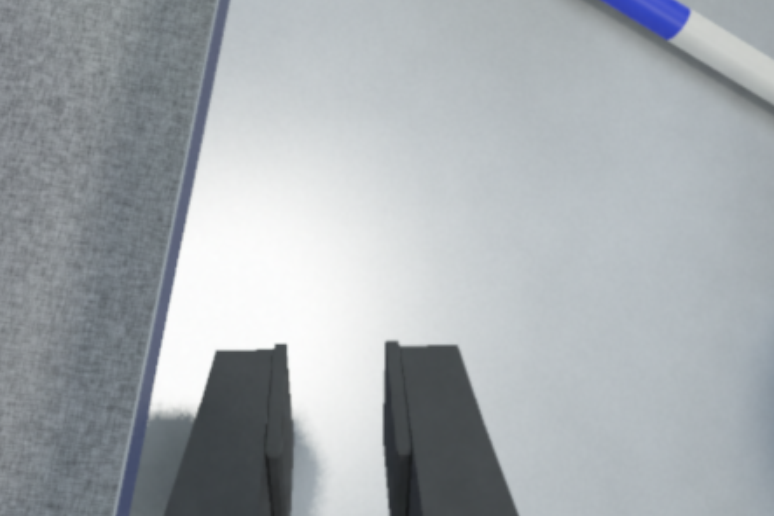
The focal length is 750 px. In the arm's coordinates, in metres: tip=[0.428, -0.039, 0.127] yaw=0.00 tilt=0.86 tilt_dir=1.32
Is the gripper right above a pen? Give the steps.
Pen: at (692, 32)
Spot straight below the gripper: (270, 399)
Error right in the image: about 0.090 m
Error up in the image: about 0.074 m
Image right, in the arm's axes = (cos(yaw), sin(yaw)) = (cos(0.00), sin(0.00)) = (1.000, 0.000)
Image up, in the arm's axes = (-sin(yaw), cos(yaw)) = (0.000, 1.000)
Move = error right * image right + error up * image up = 0.090 * (1.000, 0.000) + 0.074 * (0.000, 1.000) = (0.090, 0.074) m
Goal = tip + move = (0.428, -0.039) + (0.090, 0.074) = (0.518, 0.035) m
Distance to move = sqrt(0.090^2 + 0.074^2) = 0.117 m
Lined up (within 0.02 m)? 0.117 >= 0.02, so no
